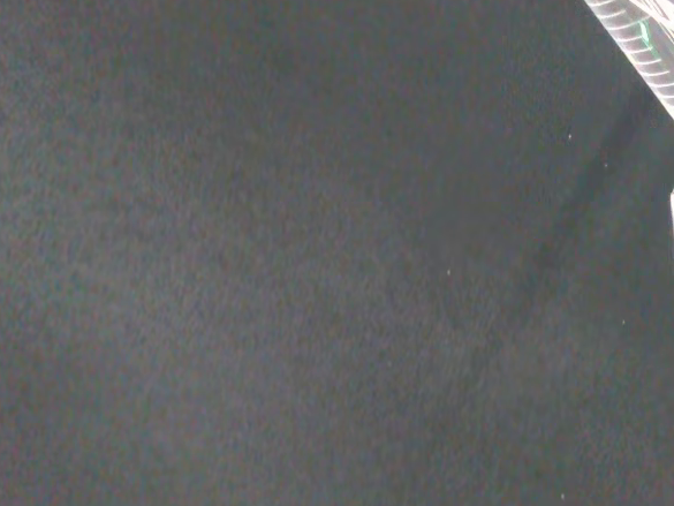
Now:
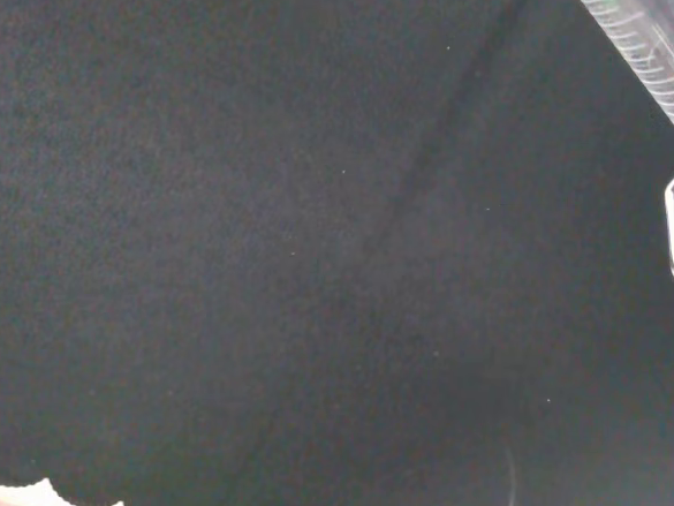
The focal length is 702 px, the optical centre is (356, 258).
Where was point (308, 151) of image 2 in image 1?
[408, 249]
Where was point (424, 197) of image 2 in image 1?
[542, 304]
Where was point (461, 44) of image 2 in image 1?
[582, 133]
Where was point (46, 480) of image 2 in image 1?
out of view
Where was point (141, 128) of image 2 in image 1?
[234, 224]
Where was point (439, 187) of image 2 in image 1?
[560, 292]
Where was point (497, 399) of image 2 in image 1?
out of view
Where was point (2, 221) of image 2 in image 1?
[93, 319]
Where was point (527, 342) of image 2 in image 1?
out of view
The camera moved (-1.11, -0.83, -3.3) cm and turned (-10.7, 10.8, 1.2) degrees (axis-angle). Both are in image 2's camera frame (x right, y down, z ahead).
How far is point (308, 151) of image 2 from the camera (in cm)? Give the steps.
Same point in image 1: (408, 249)
Lens distortion: small
With the camera's turn undone = (408, 249) rotated by (10.7, -10.8, -1.2) degrees = (273, 116)
Parallax in x = 273 - 308 = -35 px
Pixels from centre = 273 - 356 = -83 px
Depth = (focal length * move right - pixels from centre * move ahead) / parallax = (702 * (-1.11) - (-83) * (-3.3)) / (-35) = (-779.22 - 273.9) / (-35) = -1053.12 / (-35) = 30.1 cm
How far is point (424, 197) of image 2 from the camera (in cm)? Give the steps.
Same point in image 1: (542, 304)
Lens distortion: small
With the camera's turn undone = (542, 304) rotated by (10.7, -10.8, -1.2) degrees = (405, 170)
Parallax in y = 170 - 197 = -27 px
Pixels from centre = 170 - 258 = -88 px
Depth = (focal length * move down - pixels from centre * move ahead) / parallax = (702 * (-0.83) - (-88) * (-3.3)) / (-27) = (-582.66 - 290.4) / (-27) = -873.06 / (-27) = 32.3 cm
